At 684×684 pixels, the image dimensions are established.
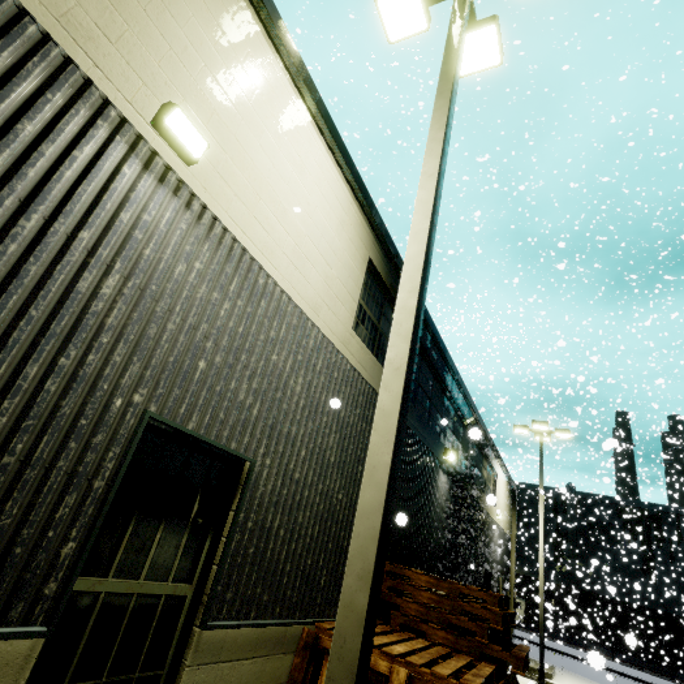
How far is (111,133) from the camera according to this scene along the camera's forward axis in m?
3.05

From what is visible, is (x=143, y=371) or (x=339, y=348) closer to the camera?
(x=143, y=371)

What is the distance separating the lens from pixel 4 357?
2.49m

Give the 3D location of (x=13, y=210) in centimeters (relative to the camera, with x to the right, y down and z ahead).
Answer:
(-209, -84, 249)

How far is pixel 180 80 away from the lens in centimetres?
362

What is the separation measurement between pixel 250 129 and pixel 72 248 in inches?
101

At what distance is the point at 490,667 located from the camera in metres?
6.09

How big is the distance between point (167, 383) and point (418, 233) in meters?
2.55

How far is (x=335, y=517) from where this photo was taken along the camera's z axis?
6.30 metres

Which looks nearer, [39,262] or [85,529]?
[39,262]

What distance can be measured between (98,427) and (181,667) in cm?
243

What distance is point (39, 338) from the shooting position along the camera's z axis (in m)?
2.67

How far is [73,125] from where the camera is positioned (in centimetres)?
280

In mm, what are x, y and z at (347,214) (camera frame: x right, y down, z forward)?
(70, -2074, 6607)

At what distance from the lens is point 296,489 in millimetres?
5383

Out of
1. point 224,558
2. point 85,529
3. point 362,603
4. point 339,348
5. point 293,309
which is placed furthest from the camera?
point 339,348

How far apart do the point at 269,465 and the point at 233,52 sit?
459cm

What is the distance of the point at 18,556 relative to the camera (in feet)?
8.59

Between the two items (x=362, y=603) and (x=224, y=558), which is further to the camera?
(x=224, y=558)

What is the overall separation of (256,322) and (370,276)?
363 cm

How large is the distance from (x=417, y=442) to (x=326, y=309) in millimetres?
4961

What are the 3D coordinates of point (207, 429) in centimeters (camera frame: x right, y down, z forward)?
(-130, 83, 402)

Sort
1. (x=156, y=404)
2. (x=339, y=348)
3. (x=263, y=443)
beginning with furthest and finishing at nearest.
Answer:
(x=339, y=348), (x=263, y=443), (x=156, y=404)
